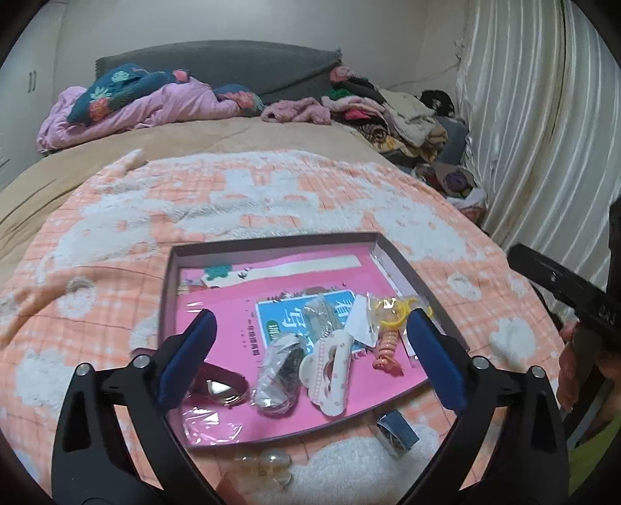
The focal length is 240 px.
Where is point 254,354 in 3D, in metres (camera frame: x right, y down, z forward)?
(-0.054, 0.105, 0.212)

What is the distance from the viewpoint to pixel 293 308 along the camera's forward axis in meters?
0.26

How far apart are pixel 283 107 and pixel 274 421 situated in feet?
4.86

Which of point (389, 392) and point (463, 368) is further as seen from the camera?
point (389, 392)

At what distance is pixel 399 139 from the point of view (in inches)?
59.64

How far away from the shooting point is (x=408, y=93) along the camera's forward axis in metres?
1.82

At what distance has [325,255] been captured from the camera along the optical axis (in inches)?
13.49

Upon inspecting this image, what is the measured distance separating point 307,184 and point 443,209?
0.37 m

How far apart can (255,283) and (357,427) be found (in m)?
0.20

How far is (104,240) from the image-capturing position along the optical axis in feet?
0.93

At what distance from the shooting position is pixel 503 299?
328 millimetres

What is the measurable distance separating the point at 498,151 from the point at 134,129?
2.34 meters

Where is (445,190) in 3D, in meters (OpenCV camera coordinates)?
(0.870, -0.362, 1.328)

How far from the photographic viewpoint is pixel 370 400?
19.0 cm

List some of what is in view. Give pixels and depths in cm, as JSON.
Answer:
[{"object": "tray", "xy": [177, 280], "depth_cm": 25.9}]

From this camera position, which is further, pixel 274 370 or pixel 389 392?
pixel 389 392

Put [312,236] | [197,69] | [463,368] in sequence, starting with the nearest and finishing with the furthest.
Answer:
1. [463,368]
2. [312,236]
3. [197,69]

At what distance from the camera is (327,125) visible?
51.67 inches
